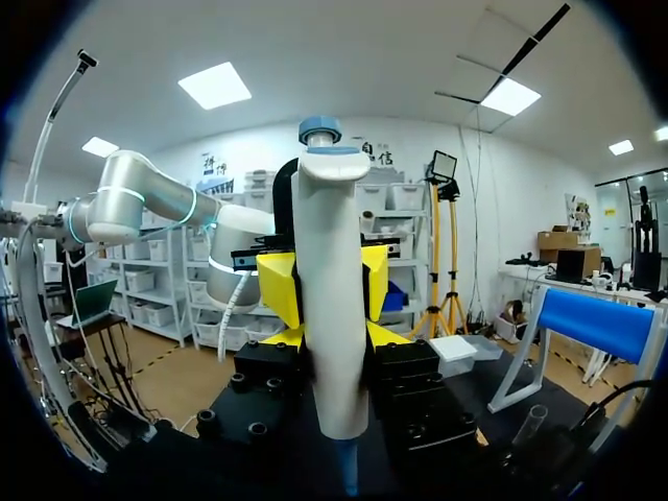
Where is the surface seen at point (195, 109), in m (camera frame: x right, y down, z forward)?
(-1.607, -1.524, 1.733)

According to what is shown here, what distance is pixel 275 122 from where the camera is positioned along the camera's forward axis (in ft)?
7.767

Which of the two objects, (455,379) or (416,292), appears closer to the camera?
(455,379)

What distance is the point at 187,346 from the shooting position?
1.869 metres

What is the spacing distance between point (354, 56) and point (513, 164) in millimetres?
2615

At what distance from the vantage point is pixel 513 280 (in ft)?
7.058

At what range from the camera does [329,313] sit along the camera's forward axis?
72 millimetres

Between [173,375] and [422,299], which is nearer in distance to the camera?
[173,375]

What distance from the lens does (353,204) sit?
72 millimetres

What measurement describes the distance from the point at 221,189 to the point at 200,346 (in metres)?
1.872

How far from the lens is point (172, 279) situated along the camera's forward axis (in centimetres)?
182.2

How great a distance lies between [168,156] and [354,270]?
3.724 metres

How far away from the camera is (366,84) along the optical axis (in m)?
1.713

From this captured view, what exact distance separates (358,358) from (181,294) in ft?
8.823

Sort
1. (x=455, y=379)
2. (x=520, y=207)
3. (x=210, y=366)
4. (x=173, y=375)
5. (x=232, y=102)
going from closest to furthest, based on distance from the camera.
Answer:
1. (x=455, y=379)
2. (x=173, y=375)
3. (x=210, y=366)
4. (x=232, y=102)
5. (x=520, y=207)

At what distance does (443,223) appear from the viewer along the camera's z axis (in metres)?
2.274

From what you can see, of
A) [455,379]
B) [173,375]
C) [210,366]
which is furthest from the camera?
[210,366]

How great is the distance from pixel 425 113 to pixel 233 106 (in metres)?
2.224

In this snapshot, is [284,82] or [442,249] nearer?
[284,82]

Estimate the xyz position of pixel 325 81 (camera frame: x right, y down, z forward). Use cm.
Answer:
(-12.9, -155.0, 168.0)

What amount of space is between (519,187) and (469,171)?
961 mm

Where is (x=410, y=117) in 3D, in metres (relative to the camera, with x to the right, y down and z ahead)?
(0.888, -1.569, 2.291)

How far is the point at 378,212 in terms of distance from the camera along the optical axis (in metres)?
1.815
